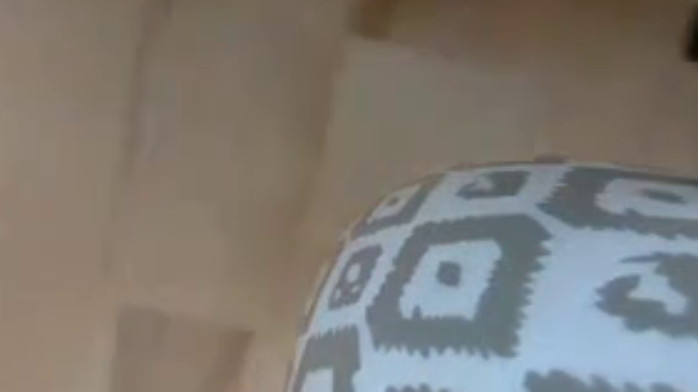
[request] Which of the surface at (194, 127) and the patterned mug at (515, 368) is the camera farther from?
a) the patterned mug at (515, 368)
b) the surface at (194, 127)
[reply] b
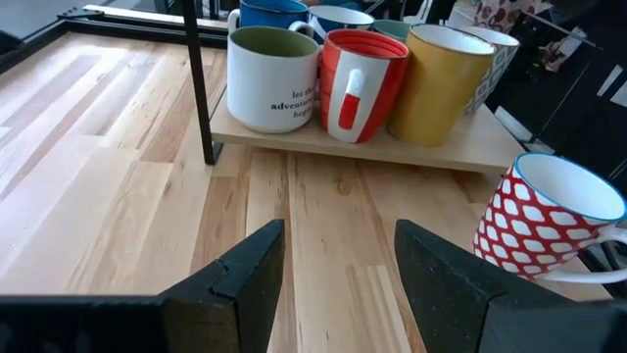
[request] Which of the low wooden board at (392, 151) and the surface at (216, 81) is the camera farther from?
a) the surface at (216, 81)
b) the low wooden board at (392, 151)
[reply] a
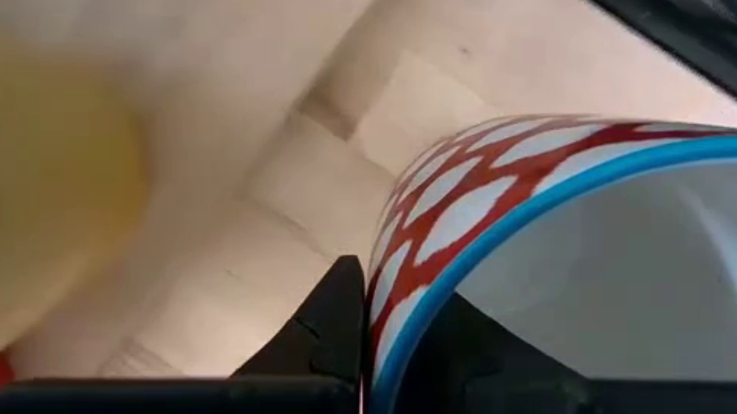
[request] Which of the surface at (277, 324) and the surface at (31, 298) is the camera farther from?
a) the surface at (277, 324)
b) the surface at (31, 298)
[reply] a
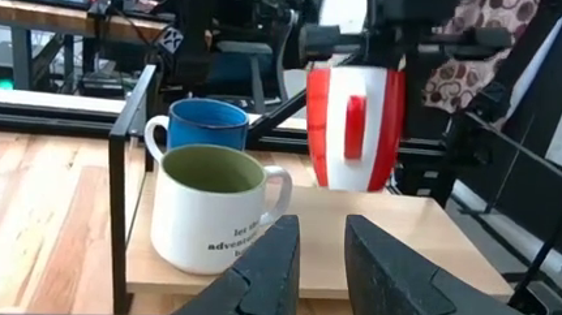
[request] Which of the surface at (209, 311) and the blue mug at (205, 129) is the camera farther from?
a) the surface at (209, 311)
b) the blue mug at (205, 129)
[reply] b
